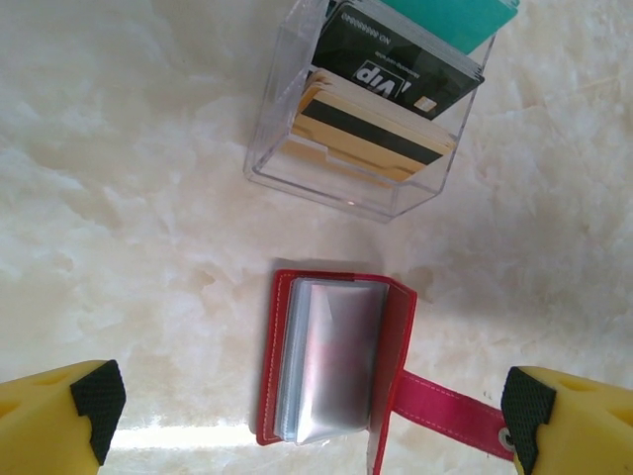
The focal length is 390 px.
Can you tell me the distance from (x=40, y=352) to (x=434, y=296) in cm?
24.6

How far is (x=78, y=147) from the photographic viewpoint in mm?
184

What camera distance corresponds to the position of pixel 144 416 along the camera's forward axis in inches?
8.00

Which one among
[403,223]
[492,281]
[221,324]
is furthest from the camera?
[492,281]

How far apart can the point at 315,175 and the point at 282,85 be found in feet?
0.189

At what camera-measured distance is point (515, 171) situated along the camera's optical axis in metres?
0.324

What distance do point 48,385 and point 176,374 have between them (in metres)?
0.141

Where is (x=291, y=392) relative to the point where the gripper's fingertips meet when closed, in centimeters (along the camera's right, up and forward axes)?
(-1.2, -5.5, 13.6)

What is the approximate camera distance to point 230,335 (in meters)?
0.222

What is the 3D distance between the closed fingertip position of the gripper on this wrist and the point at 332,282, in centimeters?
13.4

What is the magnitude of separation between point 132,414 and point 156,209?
107mm

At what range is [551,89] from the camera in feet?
1.116

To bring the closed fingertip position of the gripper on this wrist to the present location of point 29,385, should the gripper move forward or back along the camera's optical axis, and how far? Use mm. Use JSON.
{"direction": "back", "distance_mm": 18}

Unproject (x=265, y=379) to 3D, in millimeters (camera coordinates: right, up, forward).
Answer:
(-26, -82, 230)

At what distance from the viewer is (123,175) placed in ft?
0.634

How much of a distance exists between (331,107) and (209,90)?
0.071m

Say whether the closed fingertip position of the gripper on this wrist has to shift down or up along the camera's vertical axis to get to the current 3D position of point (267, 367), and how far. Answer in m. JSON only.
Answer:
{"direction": "down", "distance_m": 0.041}

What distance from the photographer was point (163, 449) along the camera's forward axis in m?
0.208

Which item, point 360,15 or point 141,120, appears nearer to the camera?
point 360,15

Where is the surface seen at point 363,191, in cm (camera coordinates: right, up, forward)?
(3.4, 3.2, 25.1)

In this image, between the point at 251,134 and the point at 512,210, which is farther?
the point at 512,210

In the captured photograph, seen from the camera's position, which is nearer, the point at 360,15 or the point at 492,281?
the point at 360,15

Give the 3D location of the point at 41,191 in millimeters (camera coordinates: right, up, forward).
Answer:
(-125, 23, 178)

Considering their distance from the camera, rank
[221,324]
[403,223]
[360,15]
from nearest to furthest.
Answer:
[360,15] → [221,324] → [403,223]

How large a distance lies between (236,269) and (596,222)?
0.366 meters

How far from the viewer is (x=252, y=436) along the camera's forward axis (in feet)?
0.756

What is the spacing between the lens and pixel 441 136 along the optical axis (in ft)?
0.693
